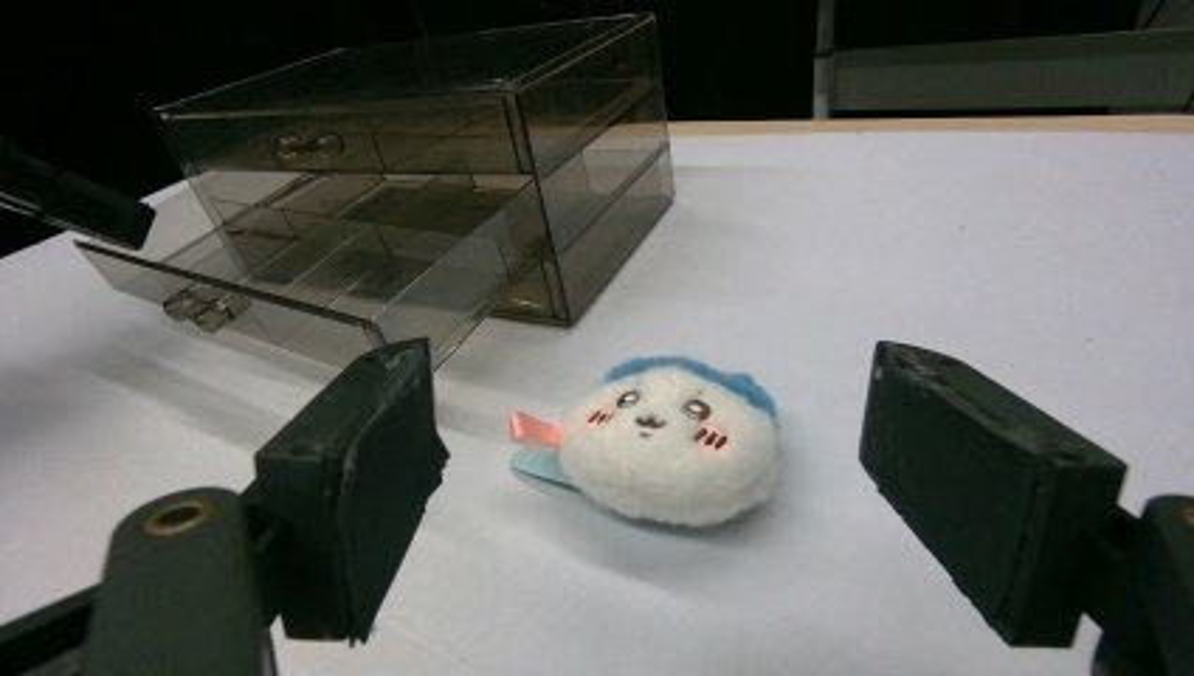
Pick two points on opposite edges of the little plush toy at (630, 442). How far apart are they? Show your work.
Actual size ≈ 7.5 cm
Edges: (516, 442), (775, 442)
Size in the image = 775 − 516 = 259 px
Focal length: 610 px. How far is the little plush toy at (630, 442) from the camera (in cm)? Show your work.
Distance from the camera = focal length × actual size ÷ size in the image = 610 × 7.5 ÷ 259 = 17.7 cm
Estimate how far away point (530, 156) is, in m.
0.228
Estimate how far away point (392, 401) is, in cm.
7.8
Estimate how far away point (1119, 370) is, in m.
0.197
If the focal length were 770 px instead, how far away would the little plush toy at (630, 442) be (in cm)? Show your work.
Distance from the camera = focal length × actual size ÷ size in the image = 770 × 7.5 ÷ 259 = 22.3 cm
